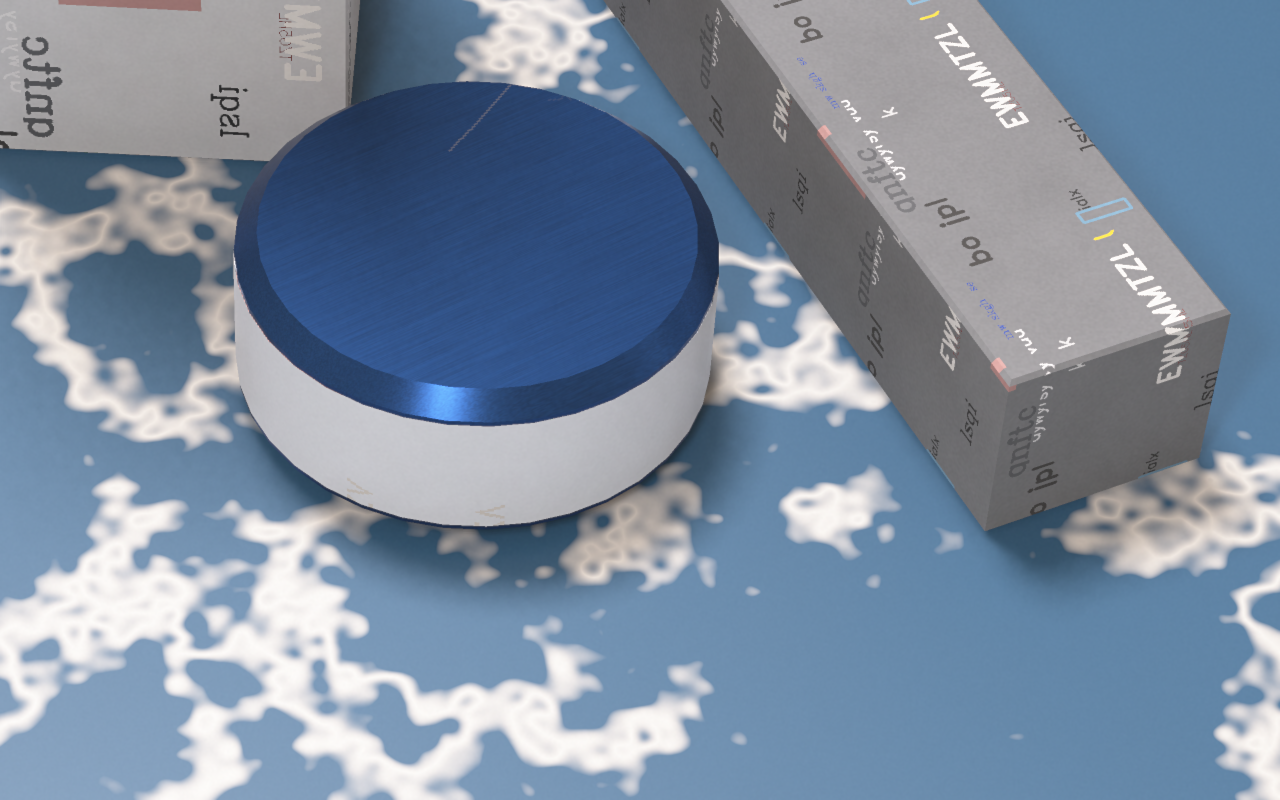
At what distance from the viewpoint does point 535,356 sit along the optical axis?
0.707 meters

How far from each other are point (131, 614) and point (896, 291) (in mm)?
145

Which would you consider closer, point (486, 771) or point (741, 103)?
point (486, 771)

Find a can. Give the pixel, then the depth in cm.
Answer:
(474,304), 71.4 cm

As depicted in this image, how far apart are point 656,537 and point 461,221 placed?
65 mm

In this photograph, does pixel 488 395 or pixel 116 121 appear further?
pixel 116 121

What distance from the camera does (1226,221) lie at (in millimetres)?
790

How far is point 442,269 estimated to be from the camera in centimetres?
72.0

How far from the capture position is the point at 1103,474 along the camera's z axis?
0.735 meters

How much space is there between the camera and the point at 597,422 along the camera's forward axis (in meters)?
0.709

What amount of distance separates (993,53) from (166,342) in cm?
15.9

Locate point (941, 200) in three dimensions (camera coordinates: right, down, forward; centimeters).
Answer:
(5.3, -3.5, 73.4)

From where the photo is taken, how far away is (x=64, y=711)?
69.3 cm

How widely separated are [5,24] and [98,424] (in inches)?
3.13

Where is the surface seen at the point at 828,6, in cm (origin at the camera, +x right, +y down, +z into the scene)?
(3.5, -7.2, 76.8)

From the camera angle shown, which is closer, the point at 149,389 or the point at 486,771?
the point at 486,771

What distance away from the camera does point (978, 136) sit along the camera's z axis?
2.447 feet

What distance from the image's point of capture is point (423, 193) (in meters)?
0.733
